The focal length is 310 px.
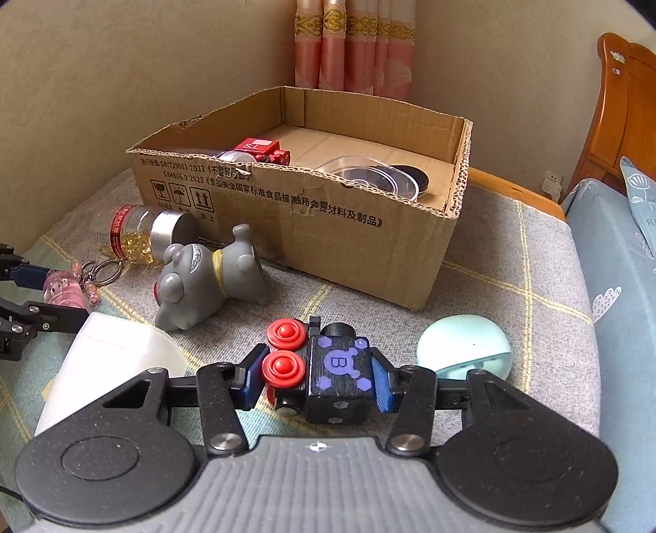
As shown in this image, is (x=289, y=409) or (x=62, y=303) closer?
(x=289, y=409)

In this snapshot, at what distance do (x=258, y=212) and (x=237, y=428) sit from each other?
14.9 centimetres

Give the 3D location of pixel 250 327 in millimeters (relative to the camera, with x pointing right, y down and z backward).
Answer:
(-47, 37, -182)

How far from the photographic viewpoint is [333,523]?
0.04 meters

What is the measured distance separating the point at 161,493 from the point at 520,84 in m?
1.35

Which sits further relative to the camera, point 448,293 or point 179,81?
point 179,81

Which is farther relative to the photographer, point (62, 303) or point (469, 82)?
point (469, 82)

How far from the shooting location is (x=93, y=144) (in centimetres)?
29.7

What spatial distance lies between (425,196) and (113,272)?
0.28 metres

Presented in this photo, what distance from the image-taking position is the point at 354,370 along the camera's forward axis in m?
0.12

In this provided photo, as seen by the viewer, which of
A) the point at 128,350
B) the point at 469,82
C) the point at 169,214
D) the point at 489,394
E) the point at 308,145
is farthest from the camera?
the point at 469,82

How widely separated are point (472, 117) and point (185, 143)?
1.17m

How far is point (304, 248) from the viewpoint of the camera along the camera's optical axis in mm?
194

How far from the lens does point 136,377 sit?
77 millimetres

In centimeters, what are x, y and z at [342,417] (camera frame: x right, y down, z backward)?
(0.6, 6.2, -11.7)

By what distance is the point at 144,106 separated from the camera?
34.7cm

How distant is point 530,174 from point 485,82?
1.398ft

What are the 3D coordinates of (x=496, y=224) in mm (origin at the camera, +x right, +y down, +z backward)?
(170, -44, -276)

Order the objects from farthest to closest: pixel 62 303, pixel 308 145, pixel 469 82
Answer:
1. pixel 469 82
2. pixel 308 145
3. pixel 62 303

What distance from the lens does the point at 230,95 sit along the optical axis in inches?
19.79

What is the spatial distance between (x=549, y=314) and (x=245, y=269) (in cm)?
22.7

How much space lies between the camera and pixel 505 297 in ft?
0.68

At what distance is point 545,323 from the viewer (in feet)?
0.62
